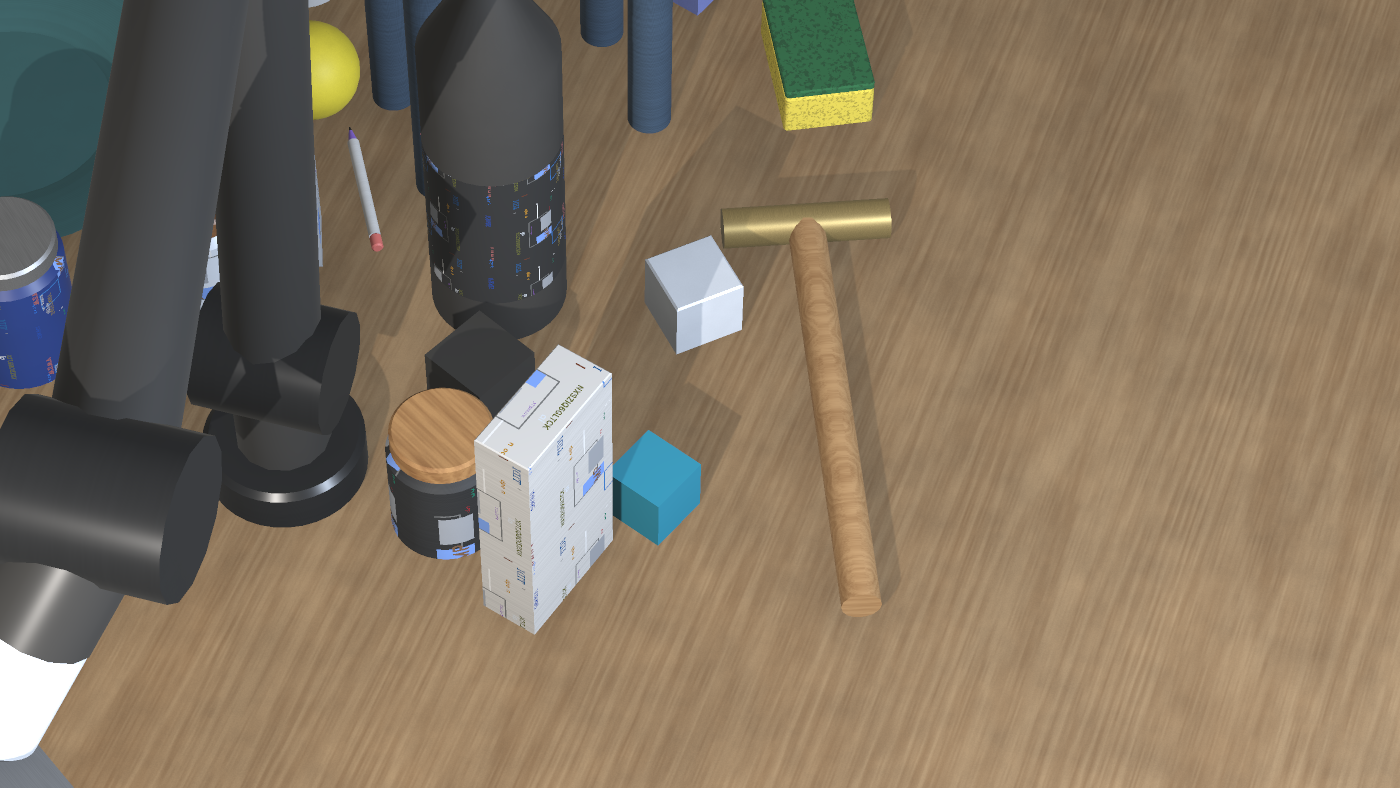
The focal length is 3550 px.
- If I'm looking through this camera, how far away is the pen @ 364,192, in feet? Digits only.
= 7.7
- What's the distance to the block @ 655,487 from the camera position, in feet? Digits only.
= 7.1
- Give me the range from the camera to the hammer @ 826,365. Answer in feet. Digits only.
= 7.4
